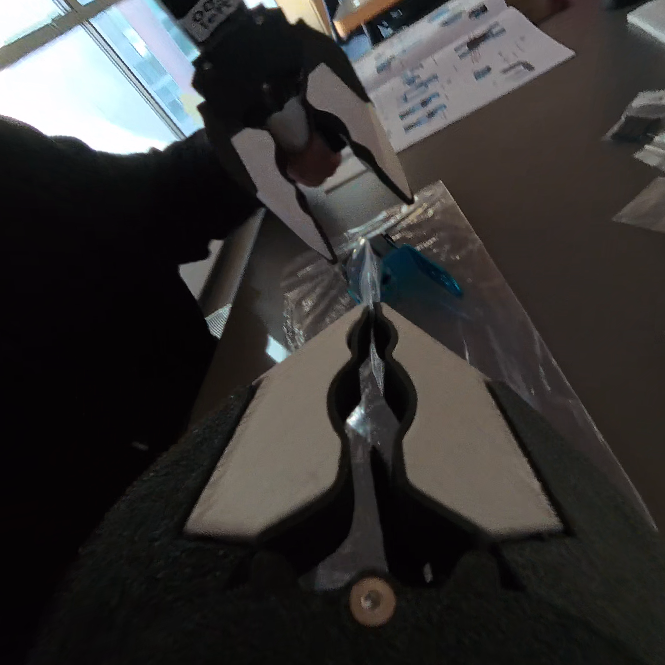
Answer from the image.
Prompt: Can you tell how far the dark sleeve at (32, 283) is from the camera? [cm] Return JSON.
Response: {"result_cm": 32}

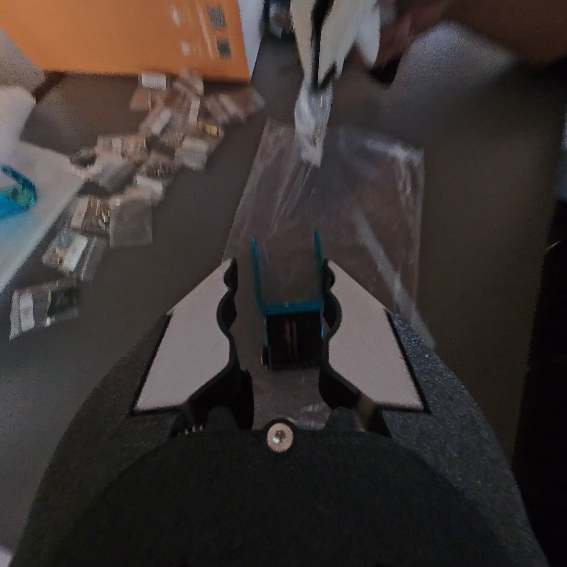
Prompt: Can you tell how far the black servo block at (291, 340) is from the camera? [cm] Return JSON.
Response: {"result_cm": 18}

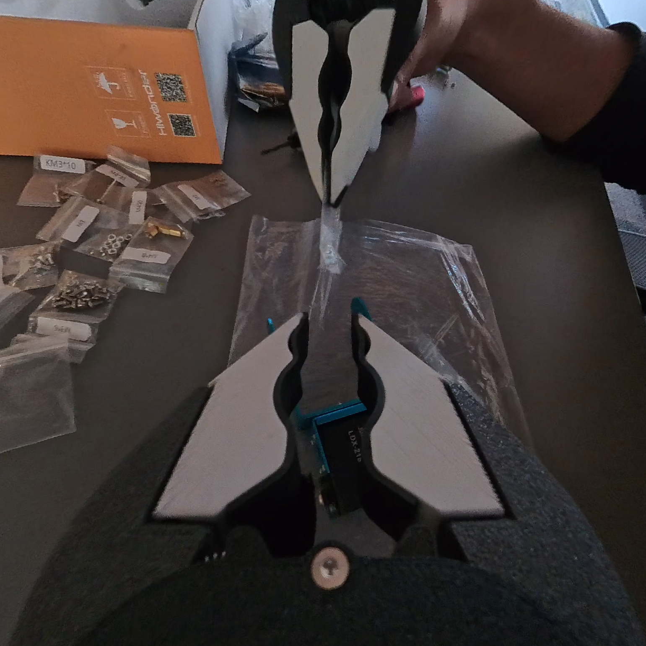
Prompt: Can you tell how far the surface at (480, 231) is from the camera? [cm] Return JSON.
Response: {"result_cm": 28}

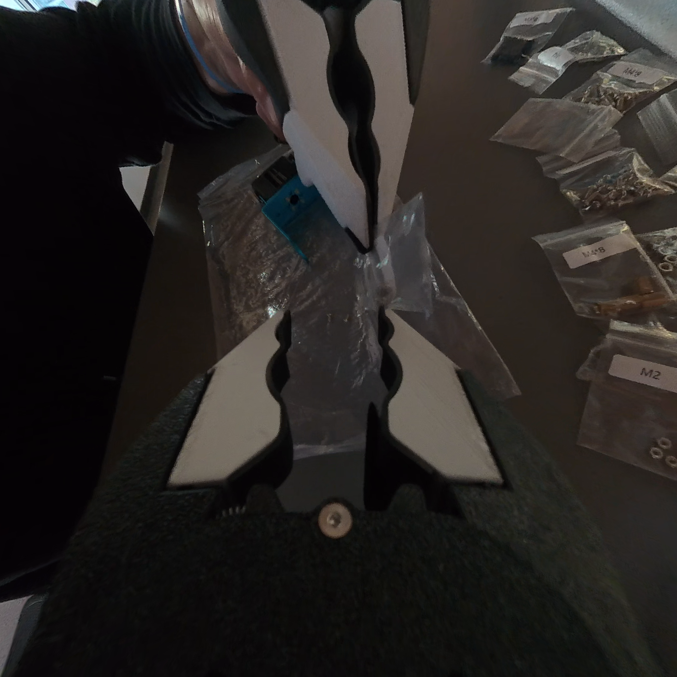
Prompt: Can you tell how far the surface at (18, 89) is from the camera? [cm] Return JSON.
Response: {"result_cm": 24}

